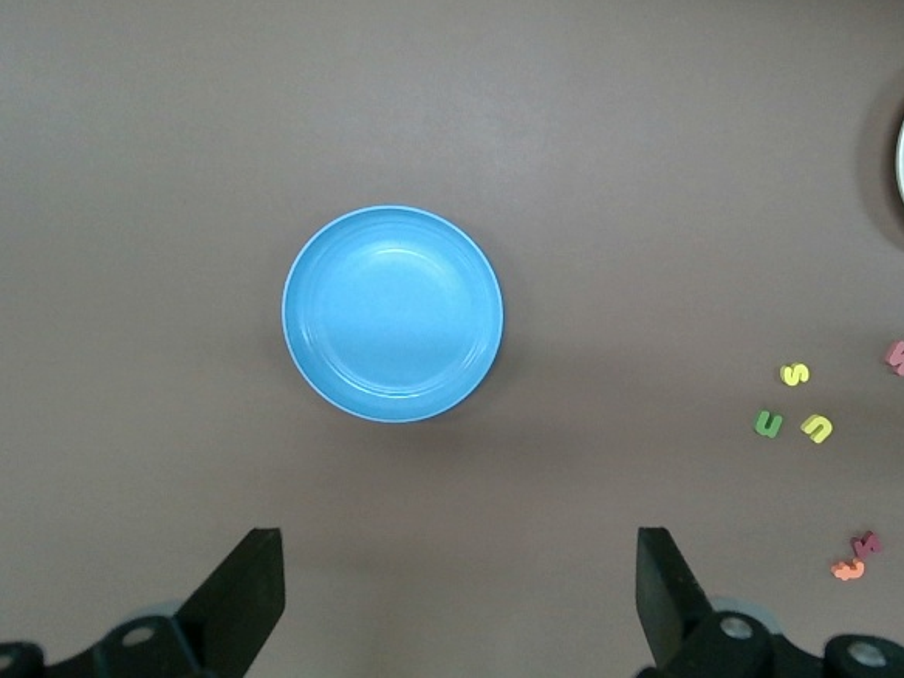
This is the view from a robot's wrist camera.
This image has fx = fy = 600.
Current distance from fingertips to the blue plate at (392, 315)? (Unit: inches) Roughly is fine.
It measures 16 in.

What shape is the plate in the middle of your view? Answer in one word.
Round

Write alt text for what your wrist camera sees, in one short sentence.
A blue plate and several small colourful letters lie on a plain grey-brown surface in front of an open black gripper.

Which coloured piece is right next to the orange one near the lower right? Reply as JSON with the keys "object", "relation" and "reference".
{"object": "dark pink piece", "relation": "next to", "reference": "orange piece"}

